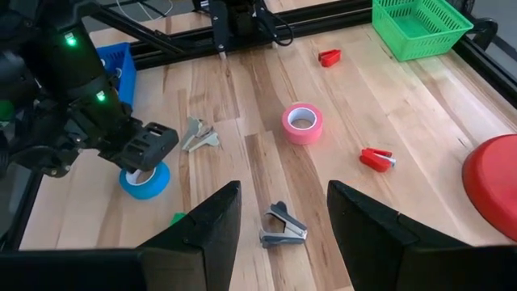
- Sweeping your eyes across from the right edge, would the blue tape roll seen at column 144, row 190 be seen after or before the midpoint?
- After
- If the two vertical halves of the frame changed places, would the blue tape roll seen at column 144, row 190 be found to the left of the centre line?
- No
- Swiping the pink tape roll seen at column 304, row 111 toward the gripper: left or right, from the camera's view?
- Left
